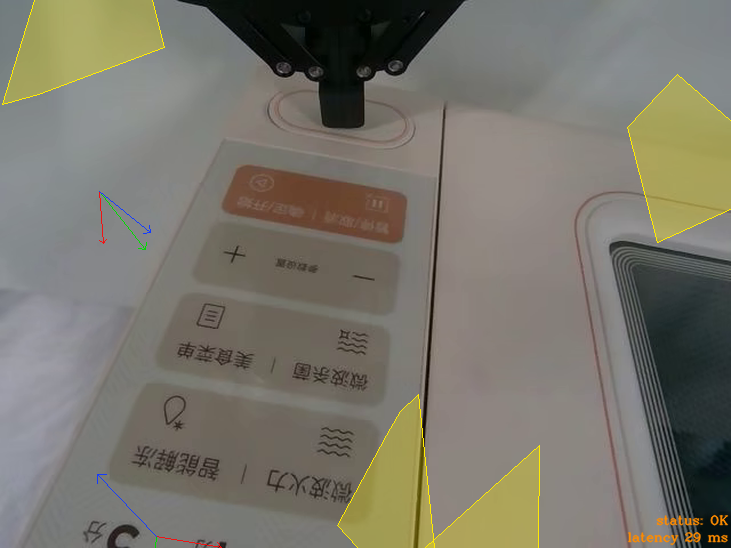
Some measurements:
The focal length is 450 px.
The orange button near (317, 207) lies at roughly 14.6cm from the camera.
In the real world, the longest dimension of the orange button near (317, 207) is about 5.8cm.
